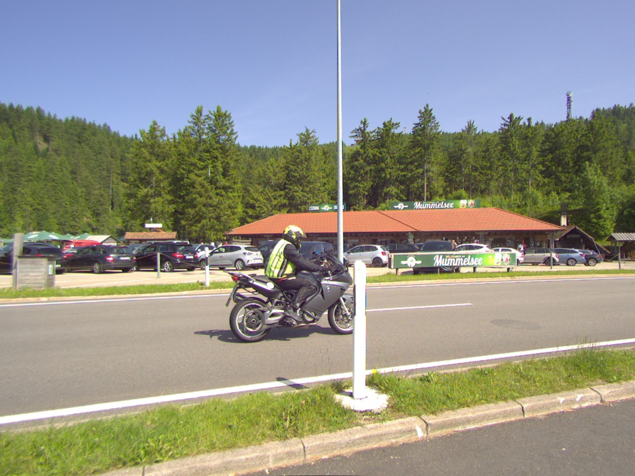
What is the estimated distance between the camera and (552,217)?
5012 centimetres

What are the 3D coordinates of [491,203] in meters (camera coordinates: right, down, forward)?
(25.35, -4.86, 56.62)

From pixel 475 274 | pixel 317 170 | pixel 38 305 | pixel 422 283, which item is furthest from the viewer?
pixel 317 170

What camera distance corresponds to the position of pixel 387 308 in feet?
26.0

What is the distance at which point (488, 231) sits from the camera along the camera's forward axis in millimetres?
45918

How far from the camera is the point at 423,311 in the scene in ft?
25.1

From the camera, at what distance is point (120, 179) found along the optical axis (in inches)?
2276

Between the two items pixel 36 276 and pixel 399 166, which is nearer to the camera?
pixel 36 276

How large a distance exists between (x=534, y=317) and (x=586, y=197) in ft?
168

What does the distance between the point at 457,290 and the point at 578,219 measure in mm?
46090

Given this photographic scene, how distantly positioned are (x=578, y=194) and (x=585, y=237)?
794cm

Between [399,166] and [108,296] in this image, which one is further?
[399,166]

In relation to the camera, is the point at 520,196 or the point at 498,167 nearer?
the point at 520,196

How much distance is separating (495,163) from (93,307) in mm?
83980

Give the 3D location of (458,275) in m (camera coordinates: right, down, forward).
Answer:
(5.03, 1.28, 13.83)

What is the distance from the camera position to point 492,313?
7.62 meters

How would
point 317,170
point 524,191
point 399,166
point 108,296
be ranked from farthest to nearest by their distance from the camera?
point 399,166, point 317,170, point 524,191, point 108,296

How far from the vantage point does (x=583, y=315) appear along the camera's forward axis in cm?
756

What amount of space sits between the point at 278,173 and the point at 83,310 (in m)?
69.0

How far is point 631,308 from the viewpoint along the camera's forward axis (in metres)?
8.36

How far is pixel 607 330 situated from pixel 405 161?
74.2m

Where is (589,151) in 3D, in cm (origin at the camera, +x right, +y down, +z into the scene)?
(5278, -1619, 7540)

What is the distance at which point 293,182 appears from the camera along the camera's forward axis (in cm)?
7273
